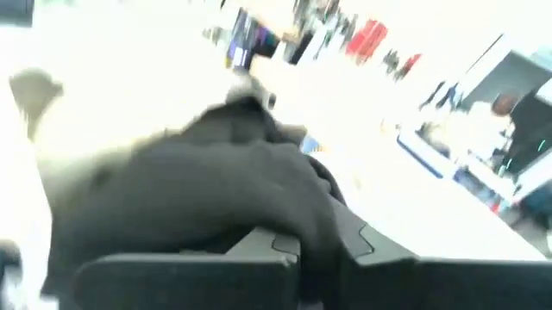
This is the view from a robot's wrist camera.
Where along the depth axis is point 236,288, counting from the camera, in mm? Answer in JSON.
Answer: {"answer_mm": 36}
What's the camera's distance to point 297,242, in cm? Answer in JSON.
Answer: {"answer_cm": 6.4}
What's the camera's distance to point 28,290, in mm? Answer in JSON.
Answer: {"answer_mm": 288}
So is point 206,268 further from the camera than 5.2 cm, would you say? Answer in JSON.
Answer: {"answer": false}
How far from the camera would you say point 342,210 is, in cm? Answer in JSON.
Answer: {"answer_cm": 8.0}
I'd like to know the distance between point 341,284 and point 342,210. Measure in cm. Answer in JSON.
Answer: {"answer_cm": 2.3}
